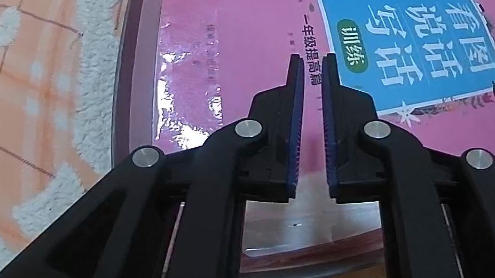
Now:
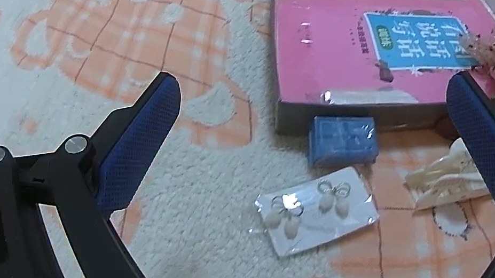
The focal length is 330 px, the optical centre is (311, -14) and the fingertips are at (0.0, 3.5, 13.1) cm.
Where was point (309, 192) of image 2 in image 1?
out of view
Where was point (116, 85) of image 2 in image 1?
out of view
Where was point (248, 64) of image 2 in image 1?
[105, 124]
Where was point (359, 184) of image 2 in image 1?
out of view
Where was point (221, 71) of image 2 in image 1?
[67, 140]
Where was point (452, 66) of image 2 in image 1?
[466, 93]
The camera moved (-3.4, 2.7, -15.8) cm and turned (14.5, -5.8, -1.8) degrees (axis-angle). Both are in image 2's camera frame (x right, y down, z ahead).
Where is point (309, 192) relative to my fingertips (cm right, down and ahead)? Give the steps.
In image 1: out of view, so can't triangulate
Estimated depth ≈ 16.4 cm
Right of the camera ≈ -0.1 cm
Down from the camera ≈ 11.9 cm
From the fingertips = (right, down, depth) - fingertips = (-0.1, 11.9, 16.4) - (0.0, 3.5, 13.1) = (-0.1, 8.4, 3.3) cm
Between the fingers? no
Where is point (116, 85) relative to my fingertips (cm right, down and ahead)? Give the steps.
In image 1: out of view, so can't triangulate
Estimated depth ≈ 21.5 cm
Right of the camera ≈ -15.1 cm
Down from the camera ≈ 7.7 cm
From the fingertips = (right, down, depth) - fingertips = (-15.1, 7.7, 21.5) - (0.0, 3.5, 13.1) = (-15.1, 4.2, 8.4) cm
Between the fingers? no
